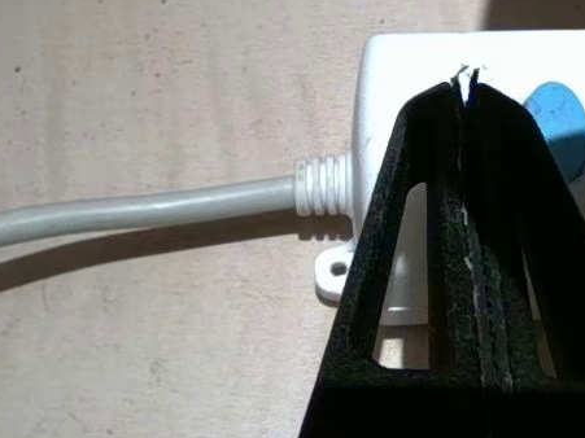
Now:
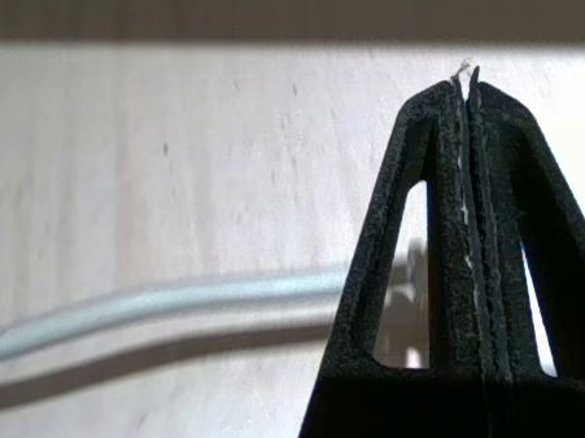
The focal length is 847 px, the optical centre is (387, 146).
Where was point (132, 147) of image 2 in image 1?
out of view
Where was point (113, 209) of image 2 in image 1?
out of view
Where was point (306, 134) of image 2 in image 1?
[174, 46]
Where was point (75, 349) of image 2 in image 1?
out of view
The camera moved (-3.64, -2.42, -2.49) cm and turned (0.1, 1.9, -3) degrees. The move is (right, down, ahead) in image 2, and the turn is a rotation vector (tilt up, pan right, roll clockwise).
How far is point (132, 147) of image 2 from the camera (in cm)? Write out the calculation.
In image 1: out of view, so can't triangulate
Estimated depth ≈ 22.9 cm
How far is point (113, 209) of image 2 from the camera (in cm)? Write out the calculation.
In image 1: out of view, so can't triangulate
Estimated depth ≈ 22.0 cm
